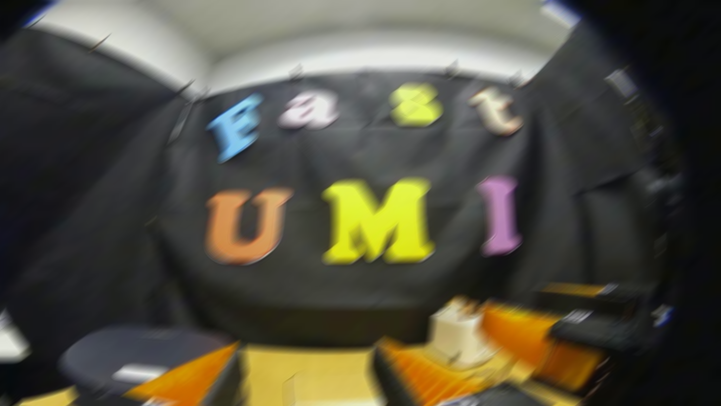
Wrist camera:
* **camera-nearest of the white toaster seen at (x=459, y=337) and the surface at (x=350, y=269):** The white toaster seen at (x=459, y=337).
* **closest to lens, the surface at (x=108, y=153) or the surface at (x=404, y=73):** The surface at (x=108, y=153).
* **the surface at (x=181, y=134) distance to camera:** 938 millimeters.
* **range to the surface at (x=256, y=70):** 1439 millimeters.
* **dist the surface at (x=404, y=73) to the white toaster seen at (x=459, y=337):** 1097 millimeters.
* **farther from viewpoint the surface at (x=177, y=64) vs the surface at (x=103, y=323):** The surface at (x=177, y=64).
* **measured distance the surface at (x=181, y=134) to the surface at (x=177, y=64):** 926 millimeters.
